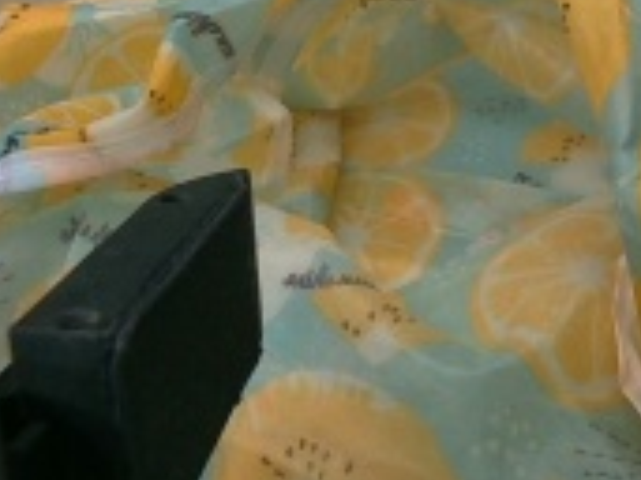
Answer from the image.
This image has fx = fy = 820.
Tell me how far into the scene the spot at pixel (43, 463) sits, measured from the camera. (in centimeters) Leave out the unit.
7.6
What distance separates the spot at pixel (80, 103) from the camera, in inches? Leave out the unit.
8.5
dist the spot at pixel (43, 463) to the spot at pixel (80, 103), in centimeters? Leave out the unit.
15.5
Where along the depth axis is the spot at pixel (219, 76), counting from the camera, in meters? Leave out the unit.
0.195
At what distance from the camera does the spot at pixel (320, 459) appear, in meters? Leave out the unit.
0.139
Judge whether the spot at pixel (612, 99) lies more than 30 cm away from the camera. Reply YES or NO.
NO
